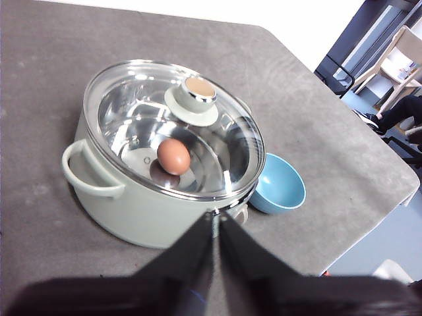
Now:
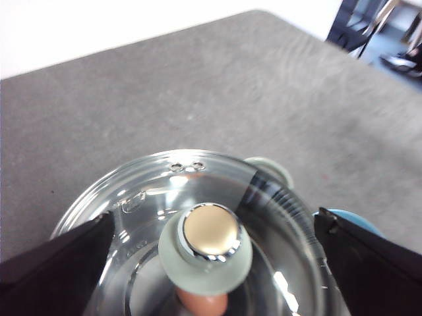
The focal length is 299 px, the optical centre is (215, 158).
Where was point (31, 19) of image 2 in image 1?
out of view
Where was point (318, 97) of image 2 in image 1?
[288, 99]
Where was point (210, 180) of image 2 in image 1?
hidden
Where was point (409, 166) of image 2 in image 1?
[339, 162]
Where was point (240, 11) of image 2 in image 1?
[246, 23]
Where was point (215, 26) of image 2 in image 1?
[223, 26]
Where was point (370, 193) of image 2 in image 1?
[305, 167]
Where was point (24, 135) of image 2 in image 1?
[57, 43]
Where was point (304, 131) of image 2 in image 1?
[270, 116]
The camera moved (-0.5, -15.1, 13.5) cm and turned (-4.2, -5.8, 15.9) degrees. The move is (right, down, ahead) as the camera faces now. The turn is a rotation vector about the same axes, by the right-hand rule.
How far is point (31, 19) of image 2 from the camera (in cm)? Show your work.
Same point in image 1: out of view, so can't triangulate
Depth: about 53.4 cm
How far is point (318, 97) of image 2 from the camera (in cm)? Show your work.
Same point in image 1: (288, 99)
Lens distortion: small
Corrected for the turn = (288, 99) rotated by (4.2, 5.8, -15.9) degrees = (299, 51)
Disparity in y = 51 - 97 = -46 px
Pixels from centre = 51 - 158 = -107 px
Depth = (focal length * move down - pixels from centre * move ahead) / disparity = (299 * (-15.1) - (-107) * 13.5) / (-46) = (-4514.9 - (-1444.5)) / (-46) = -3070.4 / (-46) = 66.7 cm
